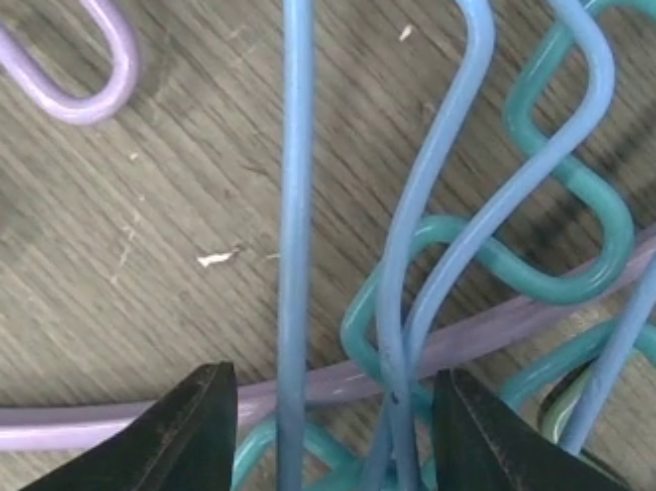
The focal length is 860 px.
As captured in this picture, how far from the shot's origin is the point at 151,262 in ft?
0.575

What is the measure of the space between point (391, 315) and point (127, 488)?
0.233 ft

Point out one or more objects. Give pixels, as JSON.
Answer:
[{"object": "hangers", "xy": [290, 153]}]

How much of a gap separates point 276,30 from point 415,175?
0.130 ft

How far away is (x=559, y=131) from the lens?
14.5cm

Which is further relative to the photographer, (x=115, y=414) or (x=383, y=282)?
(x=115, y=414)

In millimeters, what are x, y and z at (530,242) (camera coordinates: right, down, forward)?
(39, 0, 165)

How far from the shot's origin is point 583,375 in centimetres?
16.5

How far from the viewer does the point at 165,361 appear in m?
0.179

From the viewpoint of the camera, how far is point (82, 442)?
174 millimetres

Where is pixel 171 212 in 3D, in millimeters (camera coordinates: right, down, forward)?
(-31, -6, 173)

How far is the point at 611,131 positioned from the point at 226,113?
0.073m

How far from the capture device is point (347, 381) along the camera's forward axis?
167 millimetres

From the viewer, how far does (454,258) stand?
5.86 inches

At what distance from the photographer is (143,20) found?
16.7 centimetres

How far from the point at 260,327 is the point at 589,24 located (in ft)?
0.277

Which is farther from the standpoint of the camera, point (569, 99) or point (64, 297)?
point (64, 297)
